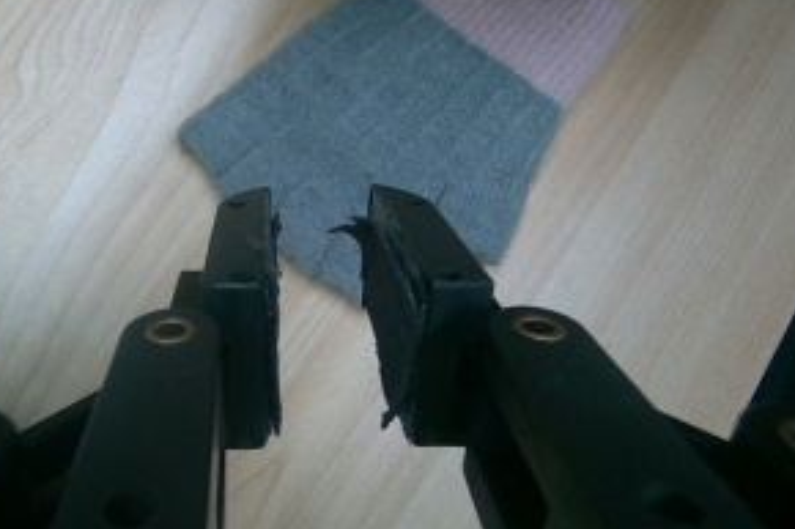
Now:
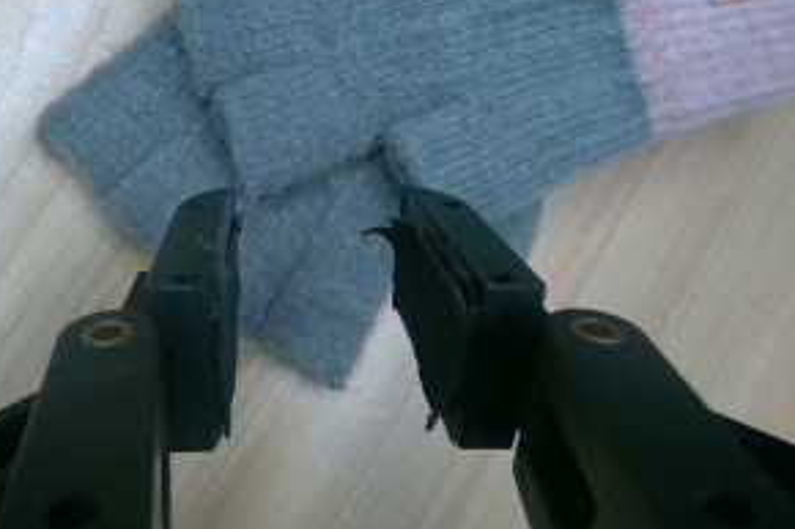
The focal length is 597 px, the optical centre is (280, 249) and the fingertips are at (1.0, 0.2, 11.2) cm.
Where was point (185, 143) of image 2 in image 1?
[272, 145]
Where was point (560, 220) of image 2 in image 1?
[542, 206]
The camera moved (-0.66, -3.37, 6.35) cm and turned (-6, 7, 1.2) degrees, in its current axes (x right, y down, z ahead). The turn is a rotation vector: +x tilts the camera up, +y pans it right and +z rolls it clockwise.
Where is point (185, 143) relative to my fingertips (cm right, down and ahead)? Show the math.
Same point in image 1: (272, 145)
Lens distortion: small
With the camera's turn undone = (272, 145) rotated by (6, -7, -1.2) degrees = (194, 79)
Parallax in y = 79 - 143 = -64 px
Pixels from centre = 79 - 249 = -170 px
Depth = (focal length · move down - pixels from centre · move ahead) / parallax = (597 · (-3.37) - (-170) · 6.35) / (-64) = (-2011.89 - (-1079.5)) / (-64) = -932.39 / (-64) = 14.6 cm
Right of the camera = (x - centre x) · depth / focal length = (185 - 280) · 14.6 / 597 = -2.3 cm
Down from the camera = (y - centre y) · depth / focal length = (143 - 249) · 14.6 / 597 = -2.6 cm
Offset = (right, down, depth) - fingertips = (-2.3, -2.6, 14.6) - (1.0, 0.2, 11.2) = (-3.3, -2.8, 3.4) cm
Is that point where the fingertips would close? no
